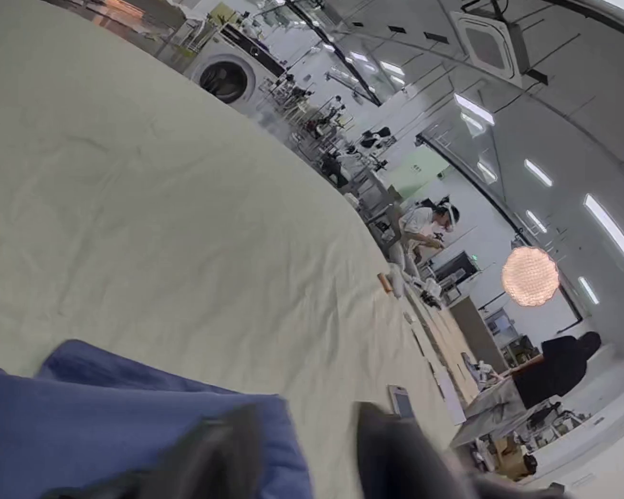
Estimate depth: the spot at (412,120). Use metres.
6.899 m
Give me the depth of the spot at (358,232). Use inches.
43.9 in
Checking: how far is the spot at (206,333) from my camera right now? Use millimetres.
244 mm
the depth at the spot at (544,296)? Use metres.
2.601 m
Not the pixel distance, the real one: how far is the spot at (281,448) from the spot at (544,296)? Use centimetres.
387.2 cm
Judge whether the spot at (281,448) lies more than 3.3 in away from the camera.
yes
